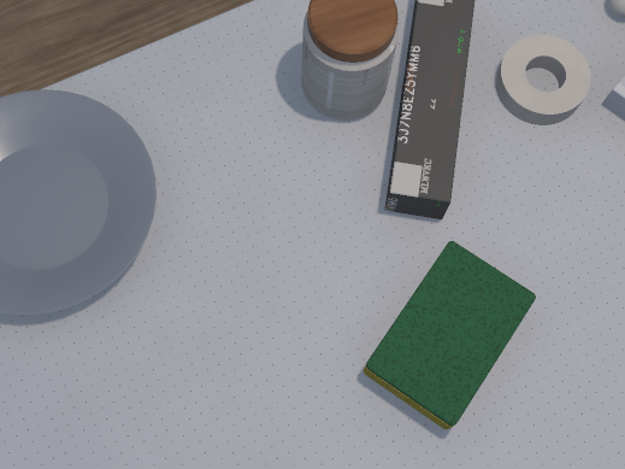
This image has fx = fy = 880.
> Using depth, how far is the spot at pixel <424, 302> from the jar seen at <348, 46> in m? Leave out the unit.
0.185
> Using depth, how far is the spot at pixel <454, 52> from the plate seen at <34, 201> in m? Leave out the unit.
0.339
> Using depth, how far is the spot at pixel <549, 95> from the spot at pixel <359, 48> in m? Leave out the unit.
0.176
